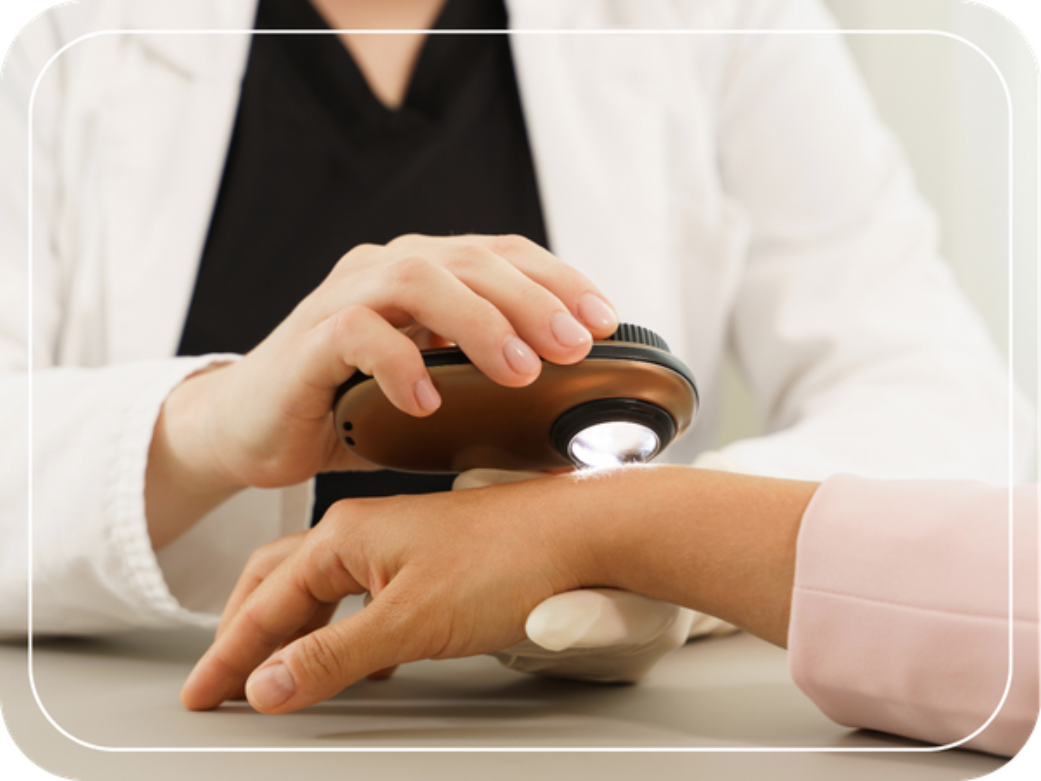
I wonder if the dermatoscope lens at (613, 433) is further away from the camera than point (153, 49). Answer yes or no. no
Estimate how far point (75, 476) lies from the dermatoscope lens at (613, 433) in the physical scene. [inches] 8.4 inches
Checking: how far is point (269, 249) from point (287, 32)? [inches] 3.8 inches
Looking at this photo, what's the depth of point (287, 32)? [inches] 19.0 inches
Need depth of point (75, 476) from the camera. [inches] 16.8 inches
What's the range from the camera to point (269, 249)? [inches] 18.4 inches
